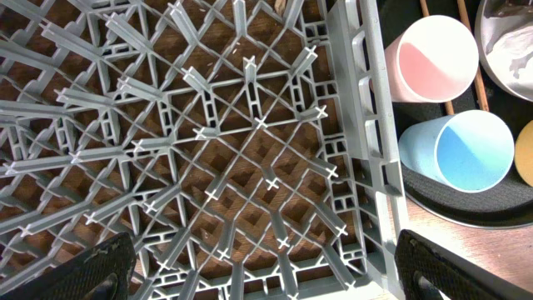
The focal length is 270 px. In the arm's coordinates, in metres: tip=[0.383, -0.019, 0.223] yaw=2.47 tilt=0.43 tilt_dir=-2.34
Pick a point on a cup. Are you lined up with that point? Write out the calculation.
Cup: at (455, 147)
Where the gripper would land: (258, 173)
Error right in the picture ≈ 0.217 m
Error up in the picture ≈ 0.033 m
Picture right, in the arm's axes = (cos(yaw), sin(yaw)) = (cos(2.47), sin(2.47)) = (-0.783, 0.622)
Picture up, in the arm's axes = (-sin(yaw), cos(yaw)) = (-0.622, -0.783)
Move = error right × picture right + error up × picture up = 0.217 × (-0.783, 0.622) + 0.033 × (-0.622, -0.783) = (-0.190, 0.109) m
New position = tip + move = (0.383, -0.019) + (-0.190, 0.109) = (0.193, 0.090) m
Distance to move = √((-0.190)² + 0.109²) = 0.219 m
Lined up (within 0.02 m)? 0.219 ≥ 0.02, so no
